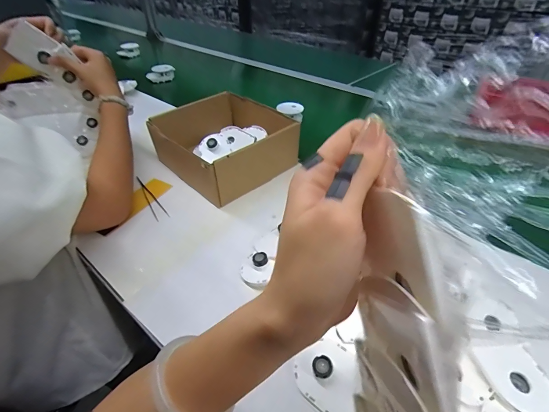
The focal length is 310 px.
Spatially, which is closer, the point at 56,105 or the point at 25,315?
the point at 25,315

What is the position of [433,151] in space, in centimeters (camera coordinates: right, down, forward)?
(6.6, -2.2, 12.9)

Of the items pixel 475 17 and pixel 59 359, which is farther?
pixel 475 17

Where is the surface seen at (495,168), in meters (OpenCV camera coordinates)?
(0.081, -0.014, 0.113)

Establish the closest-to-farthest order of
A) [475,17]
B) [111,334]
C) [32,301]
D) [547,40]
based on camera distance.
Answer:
[32,301] → [111,334] → [547,40] → [475,17]

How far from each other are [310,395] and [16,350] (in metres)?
0.421

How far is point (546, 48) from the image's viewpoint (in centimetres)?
168.3

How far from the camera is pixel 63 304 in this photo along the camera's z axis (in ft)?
1.513

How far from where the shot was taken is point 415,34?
6.892 ft

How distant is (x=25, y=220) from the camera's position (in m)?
0.296

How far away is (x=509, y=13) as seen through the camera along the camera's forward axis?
5.626ft

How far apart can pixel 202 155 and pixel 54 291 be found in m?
0.316

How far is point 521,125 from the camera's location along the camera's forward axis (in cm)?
10.5

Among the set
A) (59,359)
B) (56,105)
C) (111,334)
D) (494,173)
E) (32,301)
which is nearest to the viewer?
(494,173)

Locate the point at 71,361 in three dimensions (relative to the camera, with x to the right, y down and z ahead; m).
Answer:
(-0.325, 0.249, 0.499)

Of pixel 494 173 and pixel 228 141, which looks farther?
pixel 228 141

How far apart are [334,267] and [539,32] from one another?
2.284 m

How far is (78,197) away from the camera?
1.134ft

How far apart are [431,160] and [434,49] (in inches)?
94.27

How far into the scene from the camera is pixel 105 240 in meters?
0.459

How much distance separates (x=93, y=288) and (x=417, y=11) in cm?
241.2

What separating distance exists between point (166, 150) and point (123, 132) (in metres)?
0.079

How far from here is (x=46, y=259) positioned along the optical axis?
33.7cm
